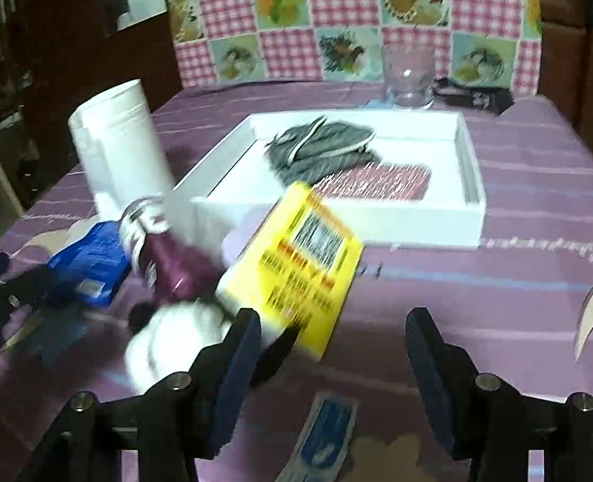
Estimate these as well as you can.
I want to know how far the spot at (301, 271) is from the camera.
205 mm
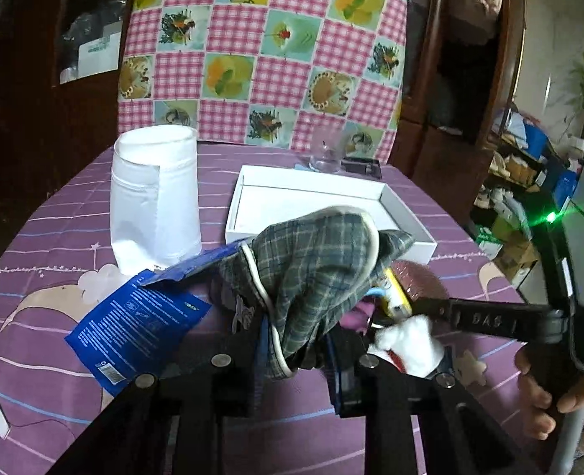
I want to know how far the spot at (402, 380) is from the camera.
64 mm
